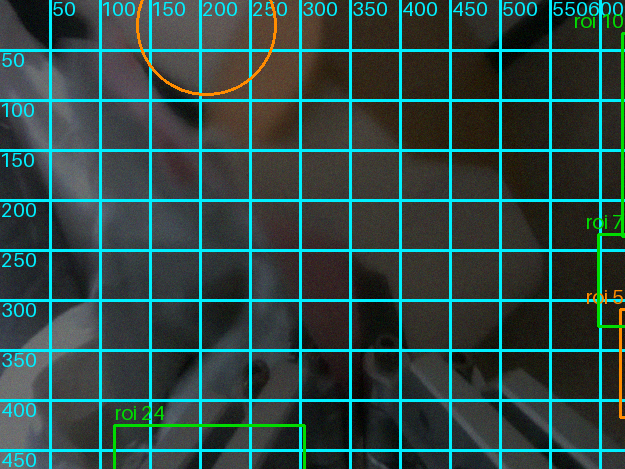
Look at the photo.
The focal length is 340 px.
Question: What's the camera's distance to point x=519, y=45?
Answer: Roughly 612mm.

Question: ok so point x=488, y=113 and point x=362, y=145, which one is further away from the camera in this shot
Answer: Point x=488, y=113, it's more distant.

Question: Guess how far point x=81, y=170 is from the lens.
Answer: Roughly 636mm.

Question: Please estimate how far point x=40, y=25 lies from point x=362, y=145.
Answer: Around 671mm.

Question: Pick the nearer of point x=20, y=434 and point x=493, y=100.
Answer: Point x=20, y=434, it seems.

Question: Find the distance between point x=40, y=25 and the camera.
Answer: That's 628mm.

